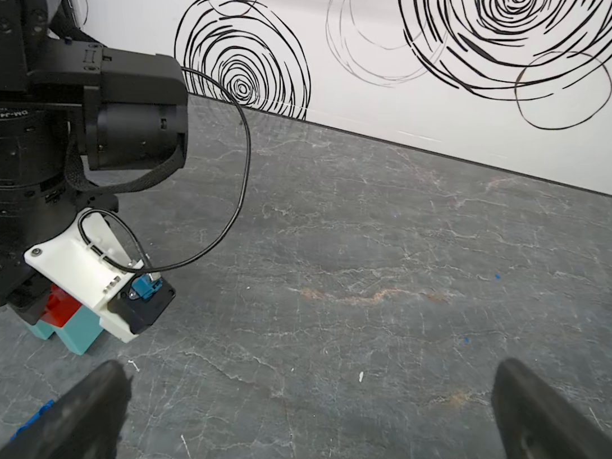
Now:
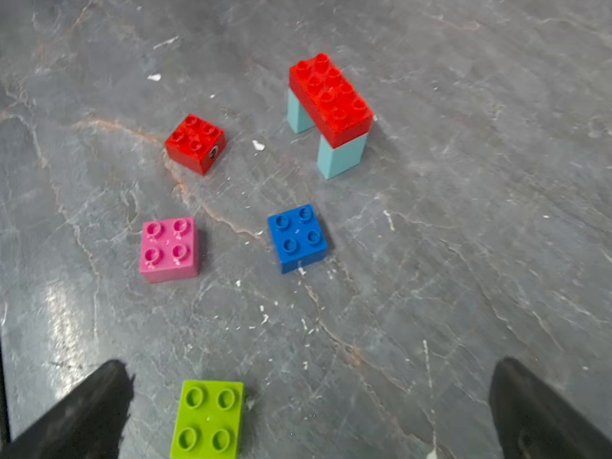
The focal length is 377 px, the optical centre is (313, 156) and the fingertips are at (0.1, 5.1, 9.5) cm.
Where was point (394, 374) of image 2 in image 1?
out of view
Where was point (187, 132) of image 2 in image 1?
out of view
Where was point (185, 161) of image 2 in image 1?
out of view
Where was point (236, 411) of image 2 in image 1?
out of view
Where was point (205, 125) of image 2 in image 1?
out of view
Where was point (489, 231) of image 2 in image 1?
[213, 322]
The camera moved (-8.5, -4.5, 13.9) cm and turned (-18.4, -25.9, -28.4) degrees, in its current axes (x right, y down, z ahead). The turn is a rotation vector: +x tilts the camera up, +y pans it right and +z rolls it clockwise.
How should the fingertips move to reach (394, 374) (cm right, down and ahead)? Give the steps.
In image 1: out of view, so can't triangulate
Depth ≈ 22.4 cm
Right of the camera ≈ 4.8 cm
Down from the camera ≈ 12.1 cm
Offset = (right, down, depth) - fingertips = (4.8, 12.1, 22.4) - (0.1, 5.1, 9.5) = (4.7, 7.0, 12.9) cm
Between the fingers? no
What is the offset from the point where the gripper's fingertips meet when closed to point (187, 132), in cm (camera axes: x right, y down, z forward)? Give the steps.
In image 1: out of view, so can't triangulate
Depth ≈ 28.4 cm
Right of the camera = (x - centre x) · depth / focal length = (187 - 313) · 28.4 / 377 = -9.5 cm
Down from the camera = (y - centre y) · depth / focal length = (132 - 156) · 28.4 / 377 = -1.8 cm
Offset = (right, down, depth) - fingertips = (-9.5, -1.8, 28.4) - (0.1, 5.1, 9.5) = (-9.6, -6.9, 18.9) cm
Between the fingers? no
